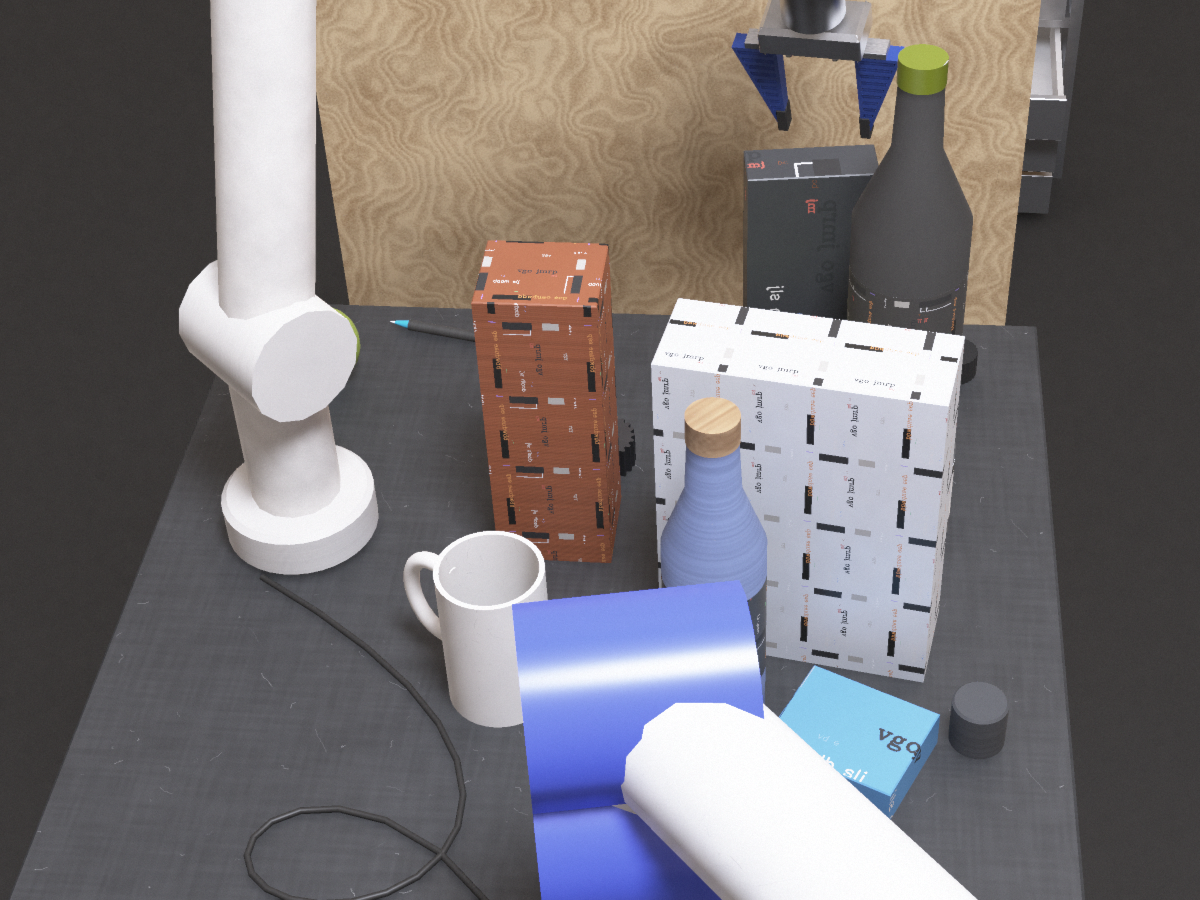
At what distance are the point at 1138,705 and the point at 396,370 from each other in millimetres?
1207

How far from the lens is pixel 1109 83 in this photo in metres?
3.352

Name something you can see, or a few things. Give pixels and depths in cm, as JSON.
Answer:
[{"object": "mug", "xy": [479, 629], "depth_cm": 116.5}, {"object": "box", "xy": [826, 470], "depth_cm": 114.1}]

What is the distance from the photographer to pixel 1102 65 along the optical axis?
3.395m

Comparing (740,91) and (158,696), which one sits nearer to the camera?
(158,696)

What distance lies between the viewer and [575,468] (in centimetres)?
126.9

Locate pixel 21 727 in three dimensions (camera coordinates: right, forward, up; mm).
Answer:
(-683, 2392, -328)

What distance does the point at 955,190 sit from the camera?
125.2 centimetres

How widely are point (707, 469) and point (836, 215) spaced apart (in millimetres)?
346

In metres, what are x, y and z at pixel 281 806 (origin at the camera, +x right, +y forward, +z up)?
(-0.186, 1.183, -0.208)

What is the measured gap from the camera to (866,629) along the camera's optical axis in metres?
1.215

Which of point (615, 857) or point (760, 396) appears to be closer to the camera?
point (615, 857)

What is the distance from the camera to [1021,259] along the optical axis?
2.998 meters

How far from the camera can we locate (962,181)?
69.98 inches

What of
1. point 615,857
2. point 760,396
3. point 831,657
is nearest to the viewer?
point 615,857

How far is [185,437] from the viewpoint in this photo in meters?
2.776

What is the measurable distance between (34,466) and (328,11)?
121.0 cm

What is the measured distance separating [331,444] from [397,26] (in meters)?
0.560
